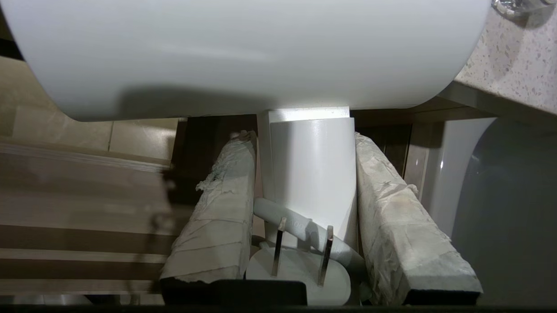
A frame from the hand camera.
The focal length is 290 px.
| camera range to the spot at pixel (60, 221) (centimetres) | 60.1 |
| the spot at pixel (136, 181) distance to camera (centimetres) | 64.6 |
| estimated 3D distance, the spot at pixel (126, 179) to the spot at pixel (132, 198) (centimetres) | 4.6 |
| lens-to-spot at pixel (165, 195) distance (centimetres) | 66.8 |
| 3D dist the spot at pixel (137, 228) to the spot at pixel (165, 195) (centimetres) | 9.2 |
| depth to the spot at pixel (137, 228) (centimetres) | 65.1 |
| the spot at pixel (26, 221) z-depth (centimetres) | 58.2 |
